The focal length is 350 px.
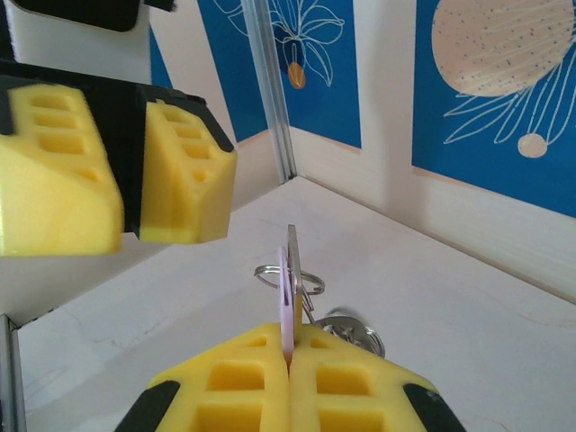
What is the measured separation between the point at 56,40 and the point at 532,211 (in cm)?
59.1

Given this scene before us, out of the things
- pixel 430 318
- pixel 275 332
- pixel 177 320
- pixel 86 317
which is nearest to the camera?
pixel 275 332

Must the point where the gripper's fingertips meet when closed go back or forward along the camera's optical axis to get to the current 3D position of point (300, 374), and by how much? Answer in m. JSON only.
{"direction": "back", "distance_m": 0.028}

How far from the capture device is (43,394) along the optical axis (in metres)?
0.543

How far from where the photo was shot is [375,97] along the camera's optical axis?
25.51 inches

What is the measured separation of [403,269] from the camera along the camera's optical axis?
2.046ft

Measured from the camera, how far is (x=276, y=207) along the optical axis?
0.859 metres

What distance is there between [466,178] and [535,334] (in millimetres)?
248

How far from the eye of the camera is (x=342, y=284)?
2.038ft

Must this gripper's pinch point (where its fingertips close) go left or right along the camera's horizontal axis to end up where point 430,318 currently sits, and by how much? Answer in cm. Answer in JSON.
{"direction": "right", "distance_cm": 21.8}

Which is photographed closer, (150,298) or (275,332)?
(275,332)

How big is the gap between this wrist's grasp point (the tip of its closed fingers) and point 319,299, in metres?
0.524

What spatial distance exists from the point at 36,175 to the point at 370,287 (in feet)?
1.885

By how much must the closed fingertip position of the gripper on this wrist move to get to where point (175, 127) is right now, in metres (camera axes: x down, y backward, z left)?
(-0.065, -0.032, 0.041)

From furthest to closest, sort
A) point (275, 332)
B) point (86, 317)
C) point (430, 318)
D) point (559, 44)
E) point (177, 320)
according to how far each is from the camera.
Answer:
point (86, 317) > point (177, 320) > point (430, 318) > point (559, 44) > point (275, 332)

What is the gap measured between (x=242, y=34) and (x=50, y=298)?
2.327 ft

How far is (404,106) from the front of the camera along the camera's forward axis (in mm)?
608

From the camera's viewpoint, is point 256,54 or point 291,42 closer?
point 291,42

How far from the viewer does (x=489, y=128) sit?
508 millimetres

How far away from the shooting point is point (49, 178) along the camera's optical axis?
8.3cm

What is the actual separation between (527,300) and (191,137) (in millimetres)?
588

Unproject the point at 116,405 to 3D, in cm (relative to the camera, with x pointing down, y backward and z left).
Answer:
(27.4, -50.6, 24.5)

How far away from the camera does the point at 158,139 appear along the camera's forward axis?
0.124 m

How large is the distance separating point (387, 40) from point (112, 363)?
2.257 feet

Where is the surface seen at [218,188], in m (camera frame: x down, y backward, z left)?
(-0.008, -0.109, 0.021)

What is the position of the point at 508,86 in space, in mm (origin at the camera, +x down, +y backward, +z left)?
(-170, -462, -294)
